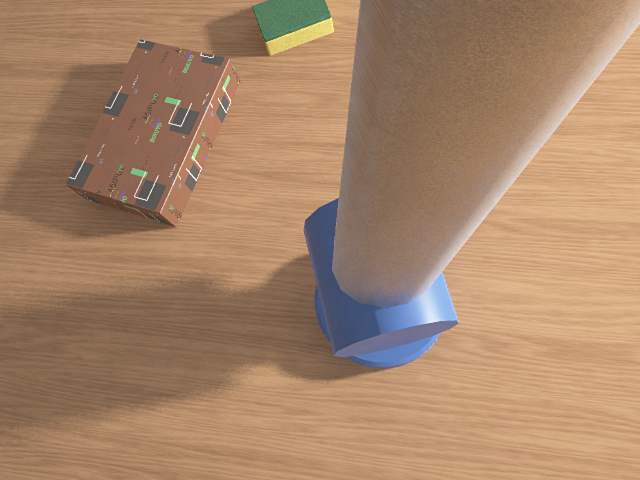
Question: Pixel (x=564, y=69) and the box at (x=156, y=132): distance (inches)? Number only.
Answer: 22.2

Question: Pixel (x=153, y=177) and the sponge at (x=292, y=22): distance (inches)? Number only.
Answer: 10.6

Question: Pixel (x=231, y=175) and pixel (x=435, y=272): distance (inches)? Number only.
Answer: 15.2

